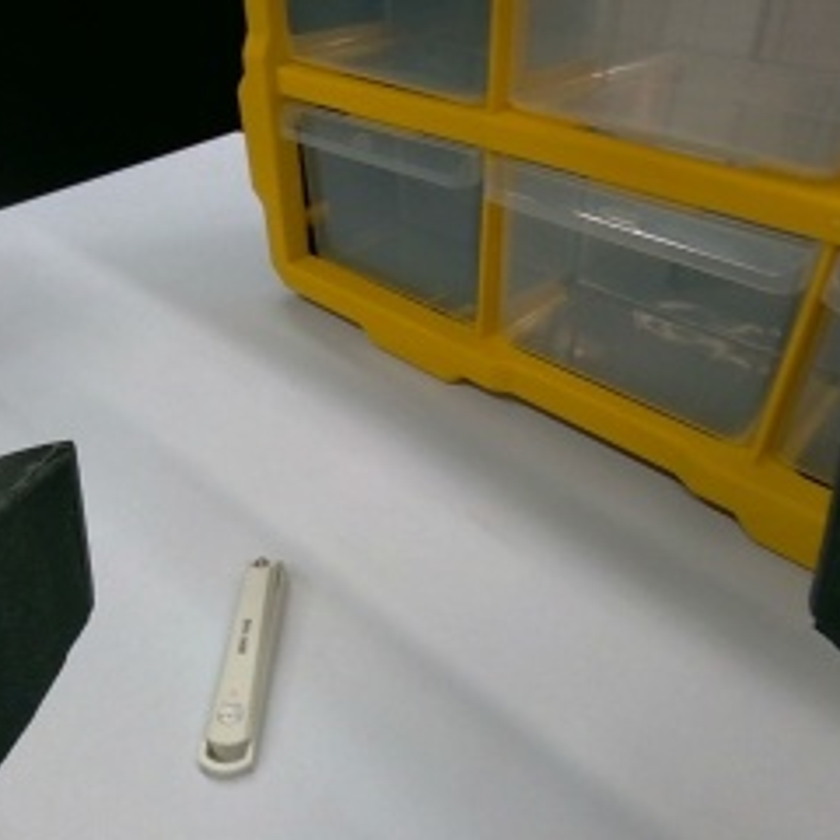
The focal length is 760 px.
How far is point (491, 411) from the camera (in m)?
0.328
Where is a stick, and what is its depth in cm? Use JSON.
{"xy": [239, 666], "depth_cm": 22.2}
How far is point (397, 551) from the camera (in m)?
0.269
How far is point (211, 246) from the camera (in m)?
0.470
